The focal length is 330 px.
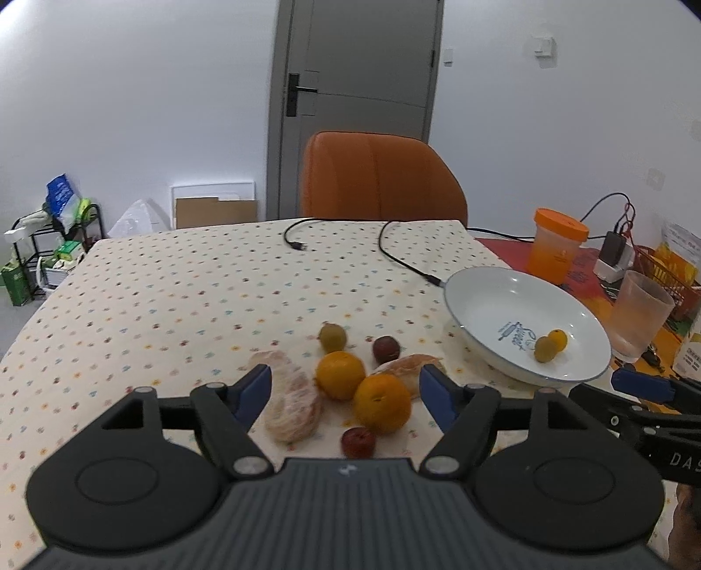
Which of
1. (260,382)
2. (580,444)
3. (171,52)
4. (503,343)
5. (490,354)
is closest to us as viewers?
(580,444)

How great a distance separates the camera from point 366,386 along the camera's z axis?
212mm

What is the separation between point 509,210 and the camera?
3.668 feet

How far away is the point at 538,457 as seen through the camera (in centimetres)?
5.6

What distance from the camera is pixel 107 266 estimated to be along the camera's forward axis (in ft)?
1.227

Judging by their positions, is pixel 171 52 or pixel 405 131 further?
pixel 405 131

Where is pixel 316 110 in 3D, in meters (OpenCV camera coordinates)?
(-0.152, -0.912, 1.447)

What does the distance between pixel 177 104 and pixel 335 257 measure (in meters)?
1.449

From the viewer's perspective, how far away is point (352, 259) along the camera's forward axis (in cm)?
44.4

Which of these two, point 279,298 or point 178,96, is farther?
point 178,96

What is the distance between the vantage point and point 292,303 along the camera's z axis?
13.58 inches

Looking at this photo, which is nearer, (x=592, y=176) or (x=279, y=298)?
(x=279, y=298)

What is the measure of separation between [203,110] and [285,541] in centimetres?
172.6

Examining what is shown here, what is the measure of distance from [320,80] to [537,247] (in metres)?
1.400

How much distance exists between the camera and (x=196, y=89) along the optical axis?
124.1 centimetres

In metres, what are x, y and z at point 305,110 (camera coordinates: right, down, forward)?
(-0.206, -0.905, 1.436)

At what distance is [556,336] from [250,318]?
313 mm

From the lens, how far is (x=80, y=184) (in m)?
1.272

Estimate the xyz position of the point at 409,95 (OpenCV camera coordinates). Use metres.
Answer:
(0.337, -1.055, 1.499)

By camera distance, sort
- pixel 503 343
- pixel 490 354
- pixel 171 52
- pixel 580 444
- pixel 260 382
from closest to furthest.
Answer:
pixel 580 444 → pixel 260 382 → pixel 490 354 → pixel 503 343 → pixel 171 52

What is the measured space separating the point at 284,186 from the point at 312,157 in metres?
1.094

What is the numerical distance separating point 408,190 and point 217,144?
1.152 m

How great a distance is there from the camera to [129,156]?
51.37 inches
